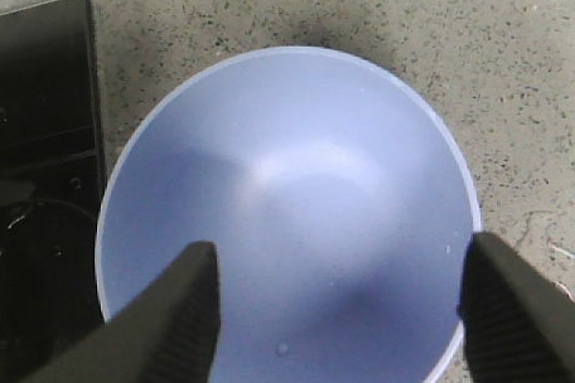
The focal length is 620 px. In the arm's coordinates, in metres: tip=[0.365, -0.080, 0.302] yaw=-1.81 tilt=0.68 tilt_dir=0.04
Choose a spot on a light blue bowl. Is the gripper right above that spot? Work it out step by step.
Light blue bowl: pixel (284, 228)
Spot straight below the gripper: (427, 288)
Gap right in the image: about -0.070 m
Gap up in the image: about 0.031 m
Image right, in the arm's axes = (cos(yaw), sin(yaw)) = (cos(-1.81), sin(-1.81)) = (-0.237, -0.972)
Image up, in the arm's axes = (-sin(yaw), cos(yaw)) = (0.972, -0.237)
Move = gap right * image right + gap up * image up = -0.070 * (-0.237, -0.972) + 0.031 * (0.972, -0.237) = (0.047, 0.061) m
New position = tip + move = (0.365, -0.080) + (0.047, 0.061) = (0.412, -0.019) m
Length of the move = sqrt(0.047^2 + 0.061^2) = 0.077 m
Lined up (within 0.02 m)? 0.077 >= 0.02, so no
